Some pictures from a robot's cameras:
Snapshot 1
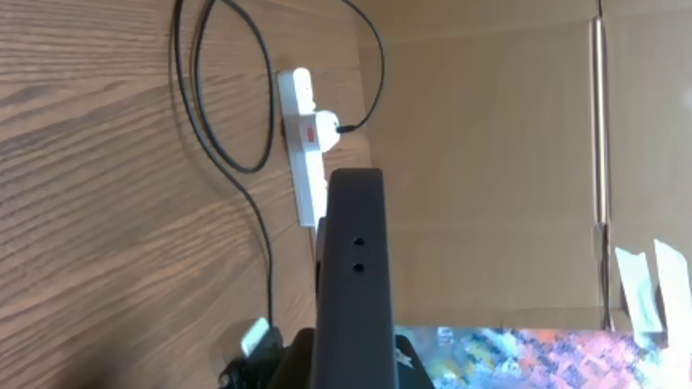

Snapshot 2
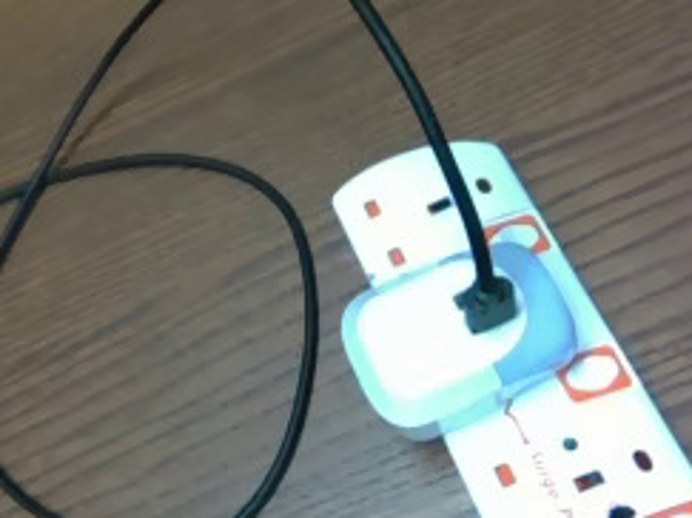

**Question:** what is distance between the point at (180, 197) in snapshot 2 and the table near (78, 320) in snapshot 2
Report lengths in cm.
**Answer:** I get 7.3 cm.

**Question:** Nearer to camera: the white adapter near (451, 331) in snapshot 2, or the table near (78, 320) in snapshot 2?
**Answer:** The white adapter.

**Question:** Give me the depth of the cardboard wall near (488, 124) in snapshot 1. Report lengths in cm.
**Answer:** The cardboard wall near (488, 124) in snapshot 1 sits about 97.6 cm away.

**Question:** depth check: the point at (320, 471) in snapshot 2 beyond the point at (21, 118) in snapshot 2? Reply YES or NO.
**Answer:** NO

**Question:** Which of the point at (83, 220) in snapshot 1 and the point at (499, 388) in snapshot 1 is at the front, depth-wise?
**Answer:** The point at (83, 220) in snapshot 1 is in front.

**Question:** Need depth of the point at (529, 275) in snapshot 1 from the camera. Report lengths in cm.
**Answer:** It's roughly 102.3 cm from the lens.

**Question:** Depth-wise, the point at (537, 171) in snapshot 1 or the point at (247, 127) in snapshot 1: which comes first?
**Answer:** The point at (247, 127) in snapshot 1 is in front.

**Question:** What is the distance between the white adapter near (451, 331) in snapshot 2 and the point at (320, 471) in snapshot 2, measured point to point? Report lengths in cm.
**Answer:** Around 8.7 cm.

